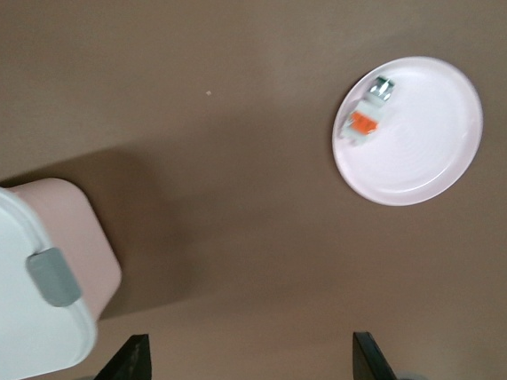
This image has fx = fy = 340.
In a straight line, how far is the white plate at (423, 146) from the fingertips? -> The Euclidean distance from the gripper fingertips to the white plate at (423, 146) is 388 mm.
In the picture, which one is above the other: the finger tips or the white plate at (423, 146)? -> The white plate at (423, 146) appears above the finger tips in the picture.
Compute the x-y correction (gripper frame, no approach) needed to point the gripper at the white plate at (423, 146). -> The in-plane displacement from the gripper axis to the white plate at (423, 146) amounts to 212 mm to the right and 116 mm up.
